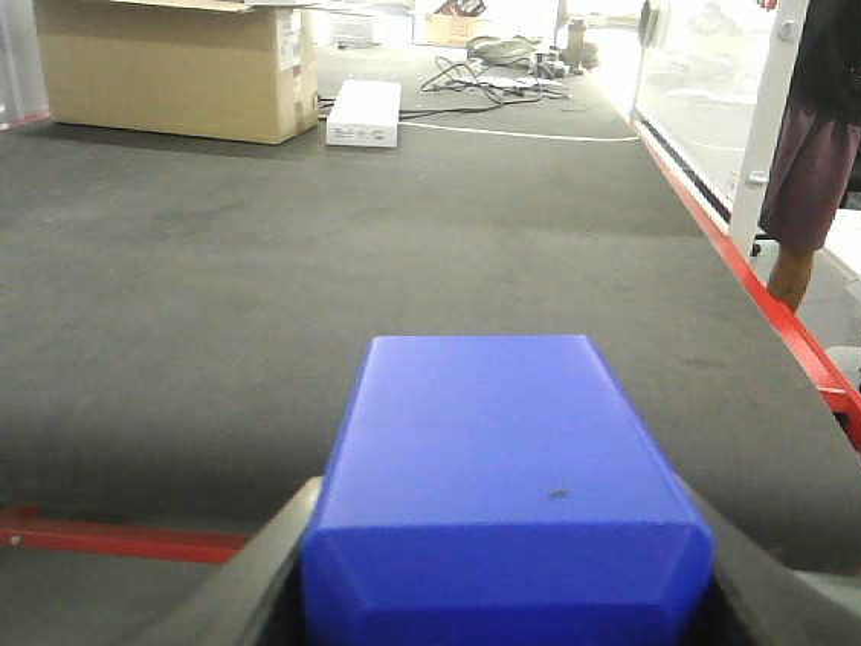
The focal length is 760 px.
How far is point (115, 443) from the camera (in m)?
0.585
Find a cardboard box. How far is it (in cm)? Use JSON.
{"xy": [185, 67], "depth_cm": 139.7}
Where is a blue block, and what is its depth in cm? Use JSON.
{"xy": [507, 542], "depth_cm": 8.4}
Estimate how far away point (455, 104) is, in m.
2.050
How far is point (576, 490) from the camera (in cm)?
9.1
